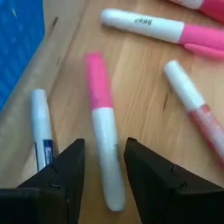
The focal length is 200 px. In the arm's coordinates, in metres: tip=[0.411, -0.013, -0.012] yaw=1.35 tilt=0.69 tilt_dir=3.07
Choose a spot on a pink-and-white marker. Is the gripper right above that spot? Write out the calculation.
Pink-and-white marker: at (101, 118)
Where the gripper would land: (106, 149)
Gap right in the picture ≈ -0.001 m
Gap up in the picture ≈ 0.013 m
Picture right, in the arm's axes = (cos(yaw), sin(yaw)) = (cos(1.35), sin(1.35)) = (0.219, 0.976)
Picture up, in the arm's axes = (-sin(yaw), cos(yaw)) = (-0.976, 0.219)
Move = gap right * picture right + gap up * picture up = -0.001 * (0.219, 0.976) + 0.013 * (-0.976, 0.219) = (-0.013, 0.002) m
Goal = tip + move = (0.411, -0.013) + (-0.013, 0.002) = (0.398, -0.011) m
Distance to move = sqrt((-0.013)^2 + 0.002^2) = 0.013 m
Lined up (within 0.02 m)? 0.013 < 0.02, so yes
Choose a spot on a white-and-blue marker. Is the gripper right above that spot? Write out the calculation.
White-and-blue marker: at (40, 127)
Where the gripper would land: (106, 149)
Gap right in the picture ≈ -0.033 m
Gap up in the picture ≈ 0.009 m
Picture right, in the arm's axes = (cos(yaw), sin(yaw)) = (cos(1.35), sin(1.35)) = (0.219, 0.976)
Picture up, in the arm's axes = (-sin(yaw), cos(yaw)) = (-0.976, 0.219)
Move = gap right * picture right + gap up * picture up = -0.033 * (0.219, 0.976) + 0.009 * (-0.976, 0.219) = (-0.016, -0.030) m
Goal = tip + move = (0.411, -0.013) + (-0.016, -0.030) = (0.395, -0.043) m
Distance to move = sqrt((-0.016)^2 + (-0.030)^2) = 0.034 m
Lined up (within 0.02 m)? 0.034 >= 0.02, so no
